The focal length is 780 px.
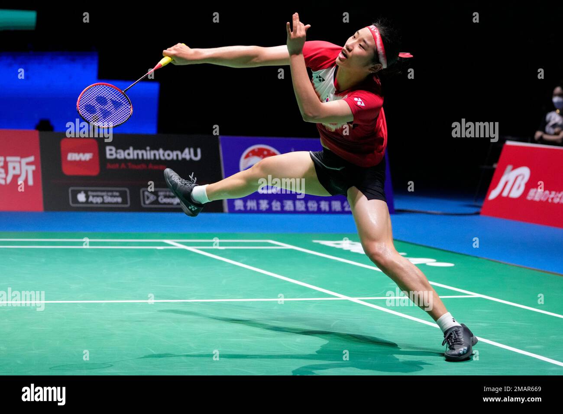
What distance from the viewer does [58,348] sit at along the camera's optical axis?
442 centimetres

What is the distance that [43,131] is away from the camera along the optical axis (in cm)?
1052

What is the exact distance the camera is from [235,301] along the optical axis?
591 centimetres

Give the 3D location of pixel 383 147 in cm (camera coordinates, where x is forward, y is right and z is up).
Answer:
(479, 63, 36)

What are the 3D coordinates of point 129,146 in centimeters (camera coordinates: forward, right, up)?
(1088, -212, 85)

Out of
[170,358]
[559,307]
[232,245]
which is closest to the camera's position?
[170,358]

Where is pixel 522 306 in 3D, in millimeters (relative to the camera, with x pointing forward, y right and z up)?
(5965, 1849, -766)

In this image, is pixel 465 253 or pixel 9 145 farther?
pixel 9 145

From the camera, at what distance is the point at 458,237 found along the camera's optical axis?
32.3 ft

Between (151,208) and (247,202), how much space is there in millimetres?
1437

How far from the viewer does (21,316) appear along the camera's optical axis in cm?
516

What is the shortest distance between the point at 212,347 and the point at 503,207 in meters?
8.07

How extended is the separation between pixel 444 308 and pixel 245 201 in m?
7.14

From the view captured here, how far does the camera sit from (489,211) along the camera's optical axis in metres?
12.1

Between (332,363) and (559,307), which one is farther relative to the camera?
(559,307)

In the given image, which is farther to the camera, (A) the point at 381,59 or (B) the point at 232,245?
(B) the point at 232,245

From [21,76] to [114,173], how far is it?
5.53 m

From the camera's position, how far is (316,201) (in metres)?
11.7

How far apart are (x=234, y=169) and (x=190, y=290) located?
5085 mm

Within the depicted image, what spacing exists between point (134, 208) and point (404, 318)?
6.23m

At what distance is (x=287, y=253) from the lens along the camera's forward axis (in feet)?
26.9

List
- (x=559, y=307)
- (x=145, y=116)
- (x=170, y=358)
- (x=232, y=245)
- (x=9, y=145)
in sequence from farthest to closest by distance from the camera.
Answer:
(x=145, y=116) → (x=9, y=145) → (x=232, y=245) → (x=559, y=307) → (x=170, y=358)

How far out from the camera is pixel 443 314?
4570 mm
